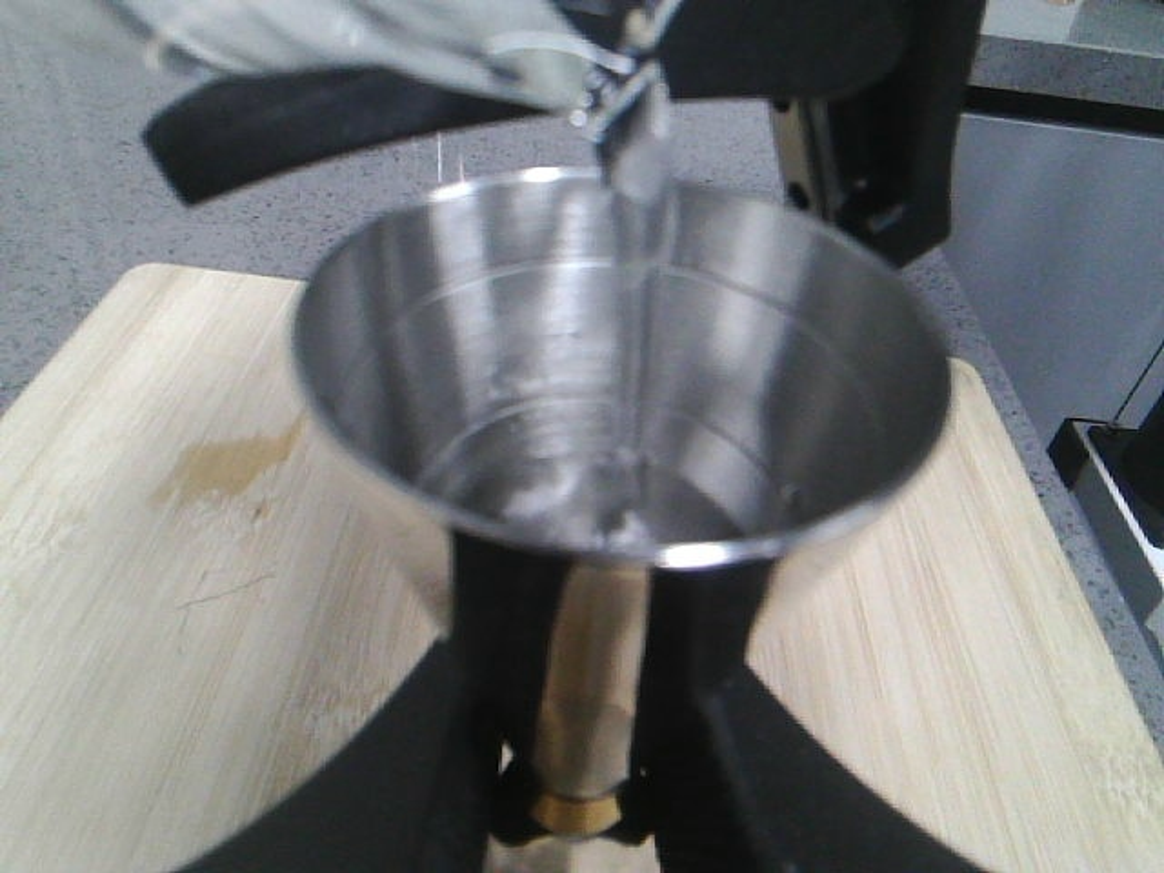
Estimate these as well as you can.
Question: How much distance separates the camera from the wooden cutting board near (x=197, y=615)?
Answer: Roughly 19.2 centimetres

